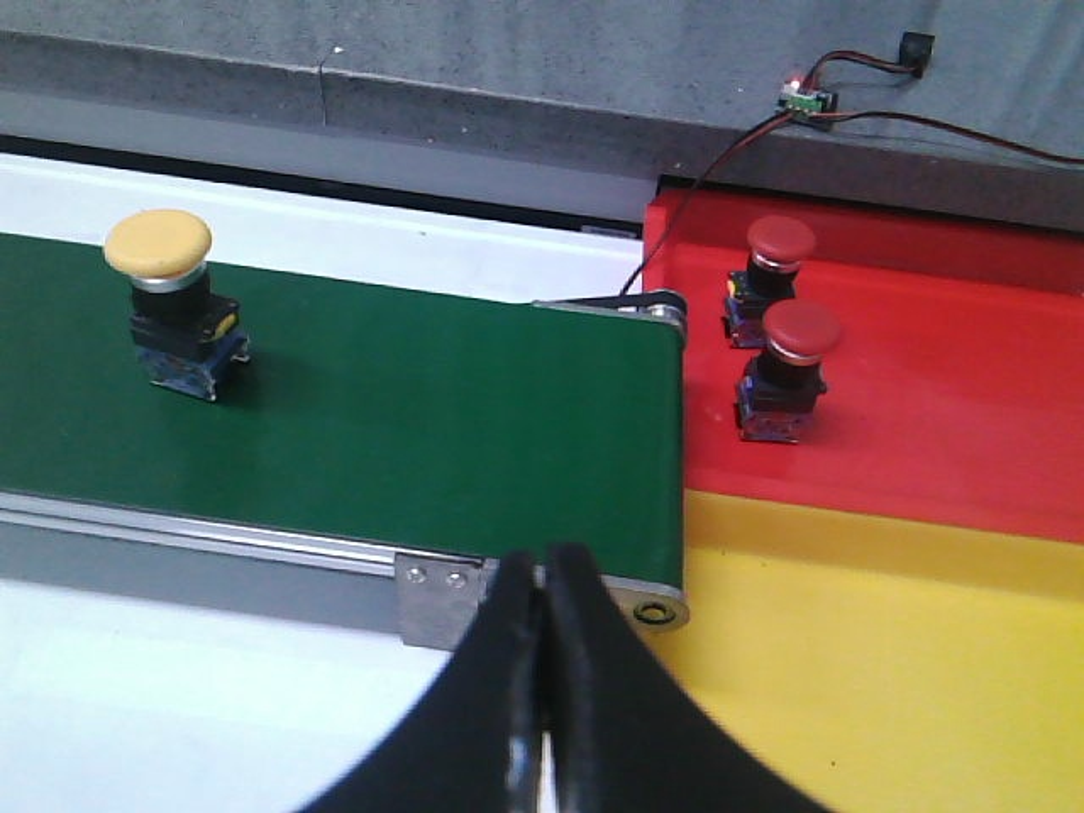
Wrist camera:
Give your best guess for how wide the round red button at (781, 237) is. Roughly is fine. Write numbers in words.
four centimetres

